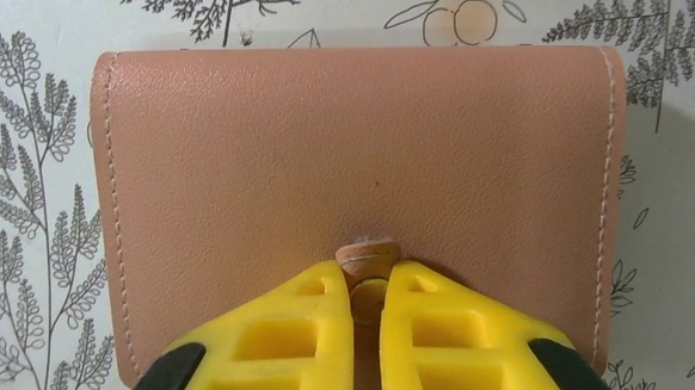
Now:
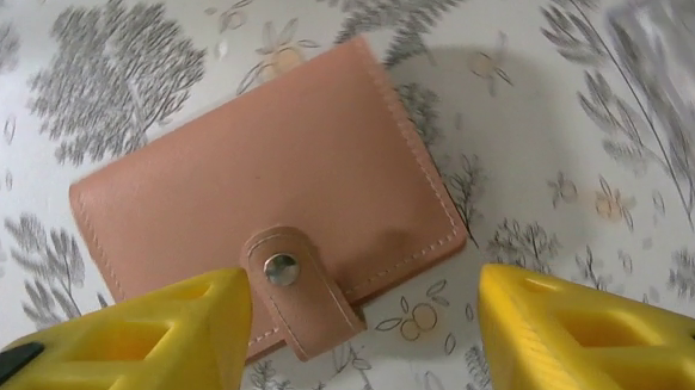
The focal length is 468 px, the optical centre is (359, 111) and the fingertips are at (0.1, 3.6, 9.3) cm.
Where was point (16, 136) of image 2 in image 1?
out of view
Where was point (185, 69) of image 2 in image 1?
out of view
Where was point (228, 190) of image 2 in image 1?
[326, 176]
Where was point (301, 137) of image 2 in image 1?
[463, 158]
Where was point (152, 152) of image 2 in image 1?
[243, 57]
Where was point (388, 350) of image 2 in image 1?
out of view
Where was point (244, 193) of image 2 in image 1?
[345, 192]
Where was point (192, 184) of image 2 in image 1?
[280, 138]
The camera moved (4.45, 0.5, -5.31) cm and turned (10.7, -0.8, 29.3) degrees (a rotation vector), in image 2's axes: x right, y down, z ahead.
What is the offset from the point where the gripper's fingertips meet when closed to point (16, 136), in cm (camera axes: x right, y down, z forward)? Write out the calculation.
Same point in image 1: out of view, so can't triangulate
Depth by eye ≈ 16.4 cm
Right of the camera ≈ -12.2 cm
Down from the camera ≈ 0.9 cm
From the fingertips = (right, down, depth) - fingertips = (-12.2, 0.9, 16.4) - (0.1, 3.6, 9.3) = (-12.3, -2.7, 7.1) cm
Between the fingers? no
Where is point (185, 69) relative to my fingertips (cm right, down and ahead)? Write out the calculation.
Same point in image 1: out of view, so can't triangulate
Depth by eye ≈ 16.5 cm
Right of the camera = (x - centre x) * depth / focal length = (185 - 359) * 16.5 / 468 = -6.1 cm
Down from the camera = (y - centre y) * depth / focal length = (69 - 111) * 16.5 / 468 = -1.5 cm
From the fingertips = (right, down, depth) - fingertips = (-6.1, -1.5, 16.5) - (0.1, 3.6, 9.3) = (-6.2, -5.1, 7.2) cm
Between the fingers? no
